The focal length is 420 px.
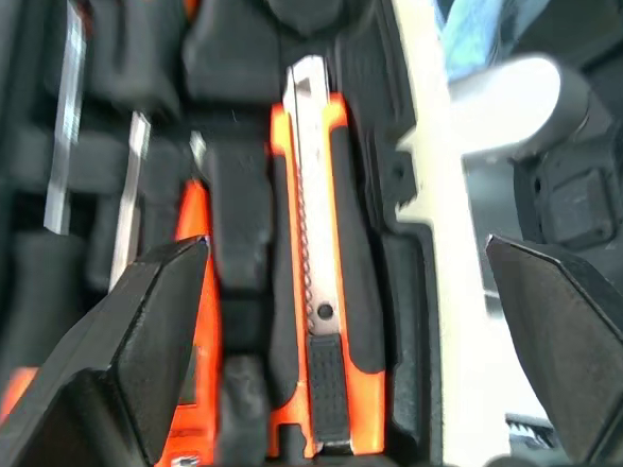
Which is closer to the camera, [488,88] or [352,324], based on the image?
[352,324]

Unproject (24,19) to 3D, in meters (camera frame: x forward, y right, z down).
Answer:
(0.145, -0.101, -0.075)

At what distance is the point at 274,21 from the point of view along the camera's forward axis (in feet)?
0.560

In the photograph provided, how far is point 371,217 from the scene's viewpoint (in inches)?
5.83

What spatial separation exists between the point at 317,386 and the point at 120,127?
112 millimetres

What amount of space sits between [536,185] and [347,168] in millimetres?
289

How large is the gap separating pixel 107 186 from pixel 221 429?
8.4 cm

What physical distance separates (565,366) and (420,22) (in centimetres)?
19.4

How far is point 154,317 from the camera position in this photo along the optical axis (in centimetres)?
7.1

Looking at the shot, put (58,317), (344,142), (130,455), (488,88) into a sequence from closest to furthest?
(130,455), (58,317), (344,142), (488,88)

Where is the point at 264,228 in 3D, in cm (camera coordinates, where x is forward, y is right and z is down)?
(14.1, -1.6, -0.2)

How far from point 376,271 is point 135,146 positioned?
0.094m

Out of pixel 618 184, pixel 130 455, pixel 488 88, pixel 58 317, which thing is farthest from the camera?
pixel 488 88

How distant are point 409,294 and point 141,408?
0.096 m

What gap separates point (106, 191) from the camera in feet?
0.444

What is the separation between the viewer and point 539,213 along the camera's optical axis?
354 mm

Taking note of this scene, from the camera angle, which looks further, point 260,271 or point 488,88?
point 488,88

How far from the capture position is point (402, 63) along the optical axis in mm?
166

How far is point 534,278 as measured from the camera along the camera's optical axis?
83mm

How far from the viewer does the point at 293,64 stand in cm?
16.6

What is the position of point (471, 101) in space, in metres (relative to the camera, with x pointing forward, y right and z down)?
(0.377, 0.146, -0.121)

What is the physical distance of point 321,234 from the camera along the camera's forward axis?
0.484ft
